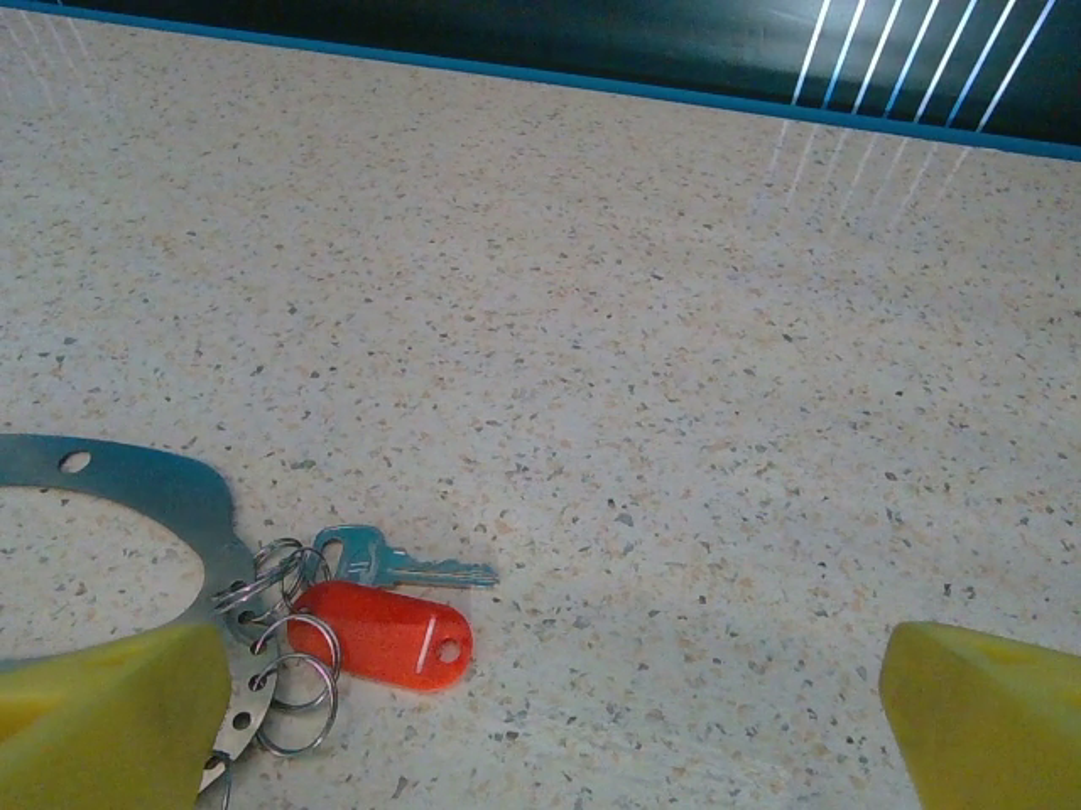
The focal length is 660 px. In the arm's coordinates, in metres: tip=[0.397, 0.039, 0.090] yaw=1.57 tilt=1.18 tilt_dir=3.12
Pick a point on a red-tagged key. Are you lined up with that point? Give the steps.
Red-tagged key: at (385, 635)
Where the gripper would land if lowered straight down: (531, 786)
Offset right in the image ≈ -0.038 m
Offset up in the image ≈ 0.033 m
Image right, in the arm's axes = (cos(yaw), sin(yaw)) = (cos(1.57), sin(1.57)) = (0.001, 1.000)
Image up, in the arm's axes = (-sin(yaw), cos(yaw)) = (-1.000, 0.001)
Move = offset right × image right + offset up × image up = -0.038 × (0.001, 1.000) + 0.033 × (-1.000, 0.001) = (-0.033, -0.038) m
Goal = tip + move = (0.397, 0.039) + (-0.033, -0.038) = (0.364, 0.001) m
Length of the move = √((-0.033)² + (-0.038)²) = 0.050 m
Lined up (within 0.02 m)? 0.050 ≥ 0.02, so no
